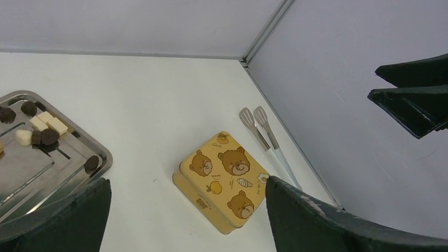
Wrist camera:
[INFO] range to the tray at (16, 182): 18 inches
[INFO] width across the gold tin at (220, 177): 7 inches
